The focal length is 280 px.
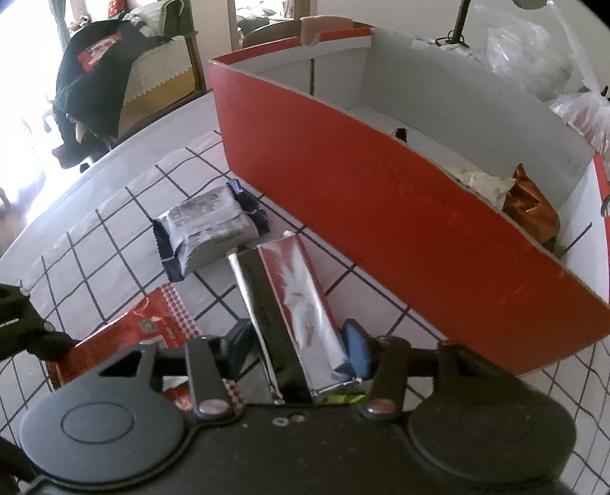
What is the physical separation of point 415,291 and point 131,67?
1717 millimetres

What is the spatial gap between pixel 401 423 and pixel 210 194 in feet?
0.666

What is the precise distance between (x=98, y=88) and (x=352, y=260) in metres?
1.635

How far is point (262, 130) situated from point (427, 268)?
0.412ft

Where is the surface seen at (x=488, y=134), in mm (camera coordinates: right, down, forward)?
(196, -130, 228)

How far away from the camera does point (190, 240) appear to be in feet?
0.592

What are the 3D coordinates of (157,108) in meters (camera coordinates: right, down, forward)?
(-0.901, -0.952, 1.449)

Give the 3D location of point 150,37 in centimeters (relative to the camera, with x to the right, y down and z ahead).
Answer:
(-86.5, -128.5, 109.4)

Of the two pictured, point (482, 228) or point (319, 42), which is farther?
point (319, 42)

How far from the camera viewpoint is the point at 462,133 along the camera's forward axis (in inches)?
9.86

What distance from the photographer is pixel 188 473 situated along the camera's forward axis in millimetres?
36

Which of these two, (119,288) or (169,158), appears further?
(169,158)

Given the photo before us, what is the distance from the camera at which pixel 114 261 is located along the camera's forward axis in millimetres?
195

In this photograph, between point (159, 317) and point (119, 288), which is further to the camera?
point (119, 288)

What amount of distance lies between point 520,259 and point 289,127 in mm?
127

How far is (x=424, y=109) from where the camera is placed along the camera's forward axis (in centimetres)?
26.6

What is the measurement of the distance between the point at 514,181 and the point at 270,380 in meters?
0.227

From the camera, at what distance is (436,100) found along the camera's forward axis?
24.8cm

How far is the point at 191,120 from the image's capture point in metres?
0.304

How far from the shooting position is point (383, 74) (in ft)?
0.884

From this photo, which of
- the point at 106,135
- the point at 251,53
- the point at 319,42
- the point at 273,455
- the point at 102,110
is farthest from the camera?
the point at 106,135

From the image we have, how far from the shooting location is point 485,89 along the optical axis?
0.198 metres

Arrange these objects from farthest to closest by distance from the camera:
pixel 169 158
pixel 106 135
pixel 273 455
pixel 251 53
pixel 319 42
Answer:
pixel 106 135 → pixel 169 158 → pixel 319 42 → pixel 251 53 → pixel 273 455
